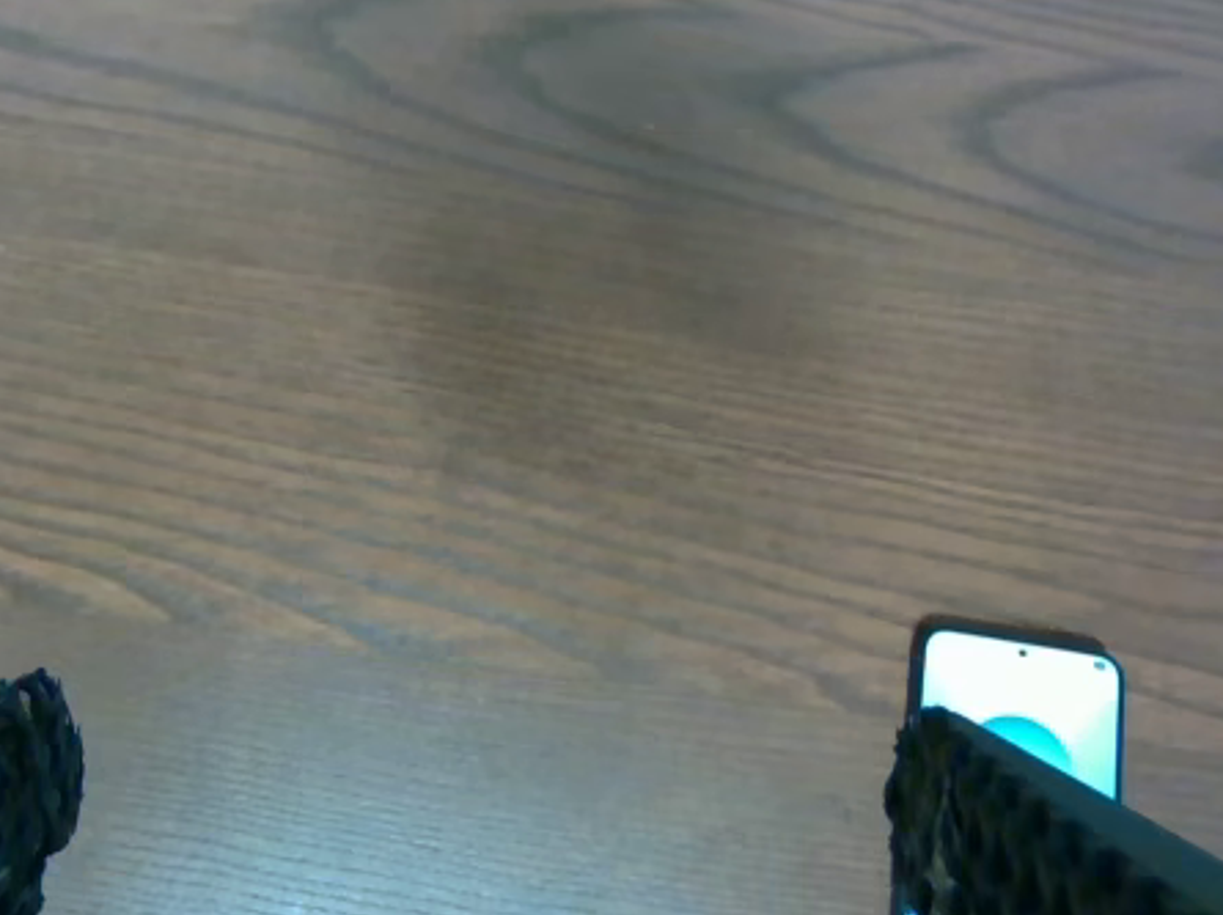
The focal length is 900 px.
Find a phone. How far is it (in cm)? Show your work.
Pixel: (1031, 680)
Edges: (914, 639), (1122, 726)
Span in pixels = √((1122 − 914)² + (726 − 639)²) = 225 px
Real span ≈ 7.8 cm
Depth = focal length × real span / span in pixels = 900 × 7.8 / 225 = 31.2 cm
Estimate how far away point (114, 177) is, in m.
0.365
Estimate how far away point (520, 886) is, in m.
0.315
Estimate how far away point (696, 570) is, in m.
0.338
